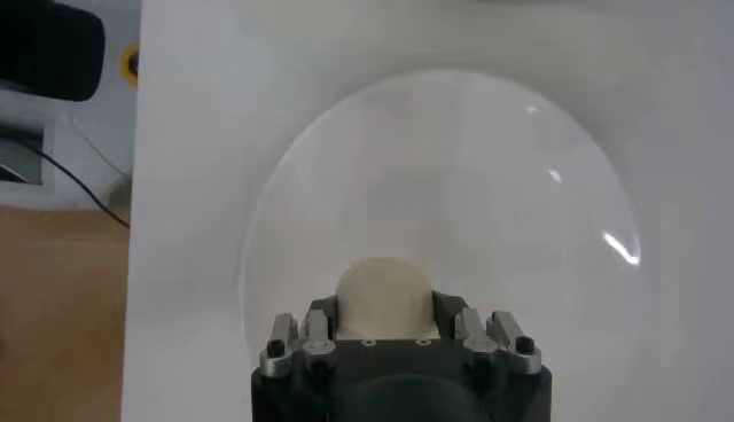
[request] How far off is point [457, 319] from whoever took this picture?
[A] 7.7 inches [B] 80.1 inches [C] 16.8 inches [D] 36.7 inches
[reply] A
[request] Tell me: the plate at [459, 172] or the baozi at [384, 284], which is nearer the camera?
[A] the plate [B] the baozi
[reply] B
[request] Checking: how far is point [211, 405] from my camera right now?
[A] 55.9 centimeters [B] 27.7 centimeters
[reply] B
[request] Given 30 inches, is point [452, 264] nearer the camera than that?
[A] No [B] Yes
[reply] B
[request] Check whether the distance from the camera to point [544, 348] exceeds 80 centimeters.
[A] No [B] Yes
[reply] A
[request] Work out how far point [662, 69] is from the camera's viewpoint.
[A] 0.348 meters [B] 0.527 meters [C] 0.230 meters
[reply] A
